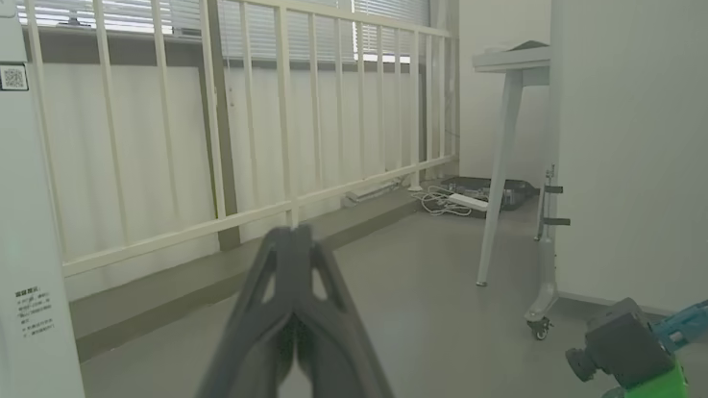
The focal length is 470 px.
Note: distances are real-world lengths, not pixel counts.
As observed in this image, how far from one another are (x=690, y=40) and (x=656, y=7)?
0.334 ft

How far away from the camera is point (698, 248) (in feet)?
3.86

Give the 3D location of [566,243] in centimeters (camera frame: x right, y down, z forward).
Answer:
(55.3, 11.5, 131.8)

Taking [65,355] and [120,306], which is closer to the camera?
[65,355]

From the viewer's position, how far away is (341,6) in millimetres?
1900

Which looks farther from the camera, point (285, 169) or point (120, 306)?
point (285, 169)

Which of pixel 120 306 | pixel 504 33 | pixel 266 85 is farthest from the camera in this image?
pixel 504 33

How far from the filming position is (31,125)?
1.224 feet

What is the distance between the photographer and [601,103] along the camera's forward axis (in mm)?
1182

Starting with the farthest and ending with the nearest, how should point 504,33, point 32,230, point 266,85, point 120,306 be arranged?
point 504,33 → point 266,85 → point 120,306 → point 32,230

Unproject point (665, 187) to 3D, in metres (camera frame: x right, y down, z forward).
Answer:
(0.723, -0.028, 1.171)

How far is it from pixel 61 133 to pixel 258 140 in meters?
0.62

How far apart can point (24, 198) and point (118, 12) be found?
1015 mm

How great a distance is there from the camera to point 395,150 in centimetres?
224.4

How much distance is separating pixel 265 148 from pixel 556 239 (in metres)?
0.94

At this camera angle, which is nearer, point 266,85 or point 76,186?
point 76,186

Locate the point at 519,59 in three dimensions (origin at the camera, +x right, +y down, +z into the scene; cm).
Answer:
(41.8, -35.6, 122.2)

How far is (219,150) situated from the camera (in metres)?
1.51

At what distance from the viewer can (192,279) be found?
1.48 m

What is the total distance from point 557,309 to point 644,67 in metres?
0.66

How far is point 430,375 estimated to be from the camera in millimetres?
1095

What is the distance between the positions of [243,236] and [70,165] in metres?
0.71

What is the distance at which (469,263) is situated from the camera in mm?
1721
